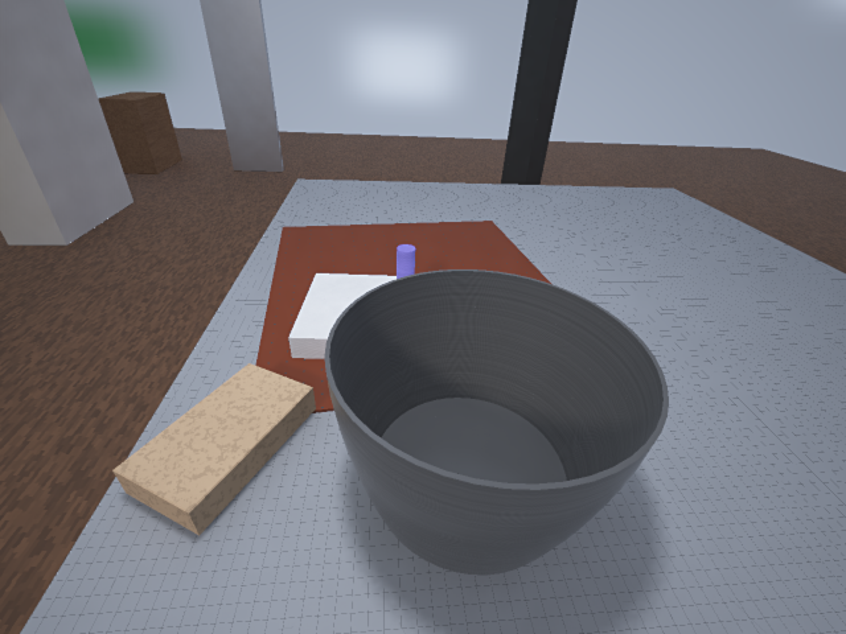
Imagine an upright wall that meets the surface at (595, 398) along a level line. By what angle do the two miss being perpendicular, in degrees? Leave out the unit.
79
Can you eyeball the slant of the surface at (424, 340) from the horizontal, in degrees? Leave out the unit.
79
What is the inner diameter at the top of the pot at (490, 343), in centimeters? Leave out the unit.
17
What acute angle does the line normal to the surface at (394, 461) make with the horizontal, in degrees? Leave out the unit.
2
